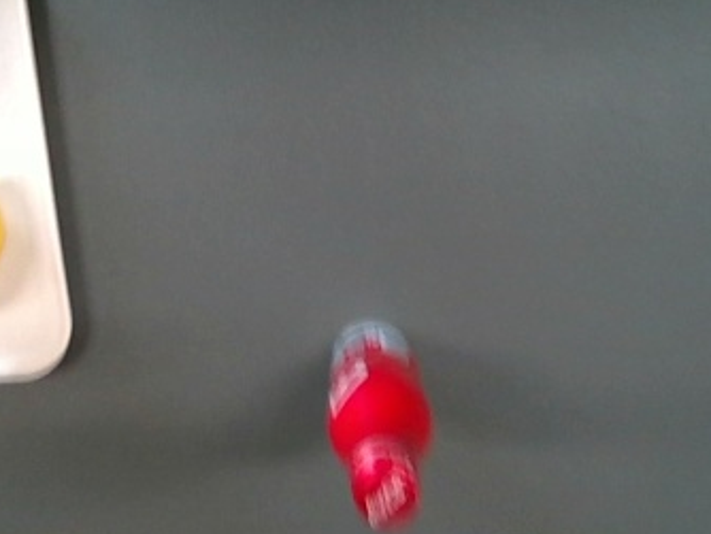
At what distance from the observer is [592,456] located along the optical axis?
50.5 centimetres

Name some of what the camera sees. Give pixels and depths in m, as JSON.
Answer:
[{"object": "bottle", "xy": [377, 424], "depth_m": 0.389}]

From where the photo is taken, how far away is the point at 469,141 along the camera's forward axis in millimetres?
475

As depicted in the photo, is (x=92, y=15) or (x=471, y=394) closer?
(x=92, y=15)

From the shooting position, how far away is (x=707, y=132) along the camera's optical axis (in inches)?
18.87

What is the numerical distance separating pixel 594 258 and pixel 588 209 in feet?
0.095

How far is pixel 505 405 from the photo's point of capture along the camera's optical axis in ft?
1.636

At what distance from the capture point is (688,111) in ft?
1.565

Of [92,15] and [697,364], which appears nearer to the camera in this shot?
[92,15]

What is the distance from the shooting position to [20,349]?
0.480m

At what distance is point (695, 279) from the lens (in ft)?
1.612

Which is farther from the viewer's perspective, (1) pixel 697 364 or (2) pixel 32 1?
(1) pixel 697 364

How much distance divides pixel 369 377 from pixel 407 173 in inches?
4.88

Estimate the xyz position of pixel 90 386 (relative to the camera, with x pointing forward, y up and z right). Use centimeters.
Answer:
(48.7, -7.2, -16.1)

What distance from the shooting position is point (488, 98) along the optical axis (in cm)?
47.2

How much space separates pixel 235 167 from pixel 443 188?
0.396ft

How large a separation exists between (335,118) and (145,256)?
0.449ft

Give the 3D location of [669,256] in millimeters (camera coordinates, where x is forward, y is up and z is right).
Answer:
(489, 6, 181)
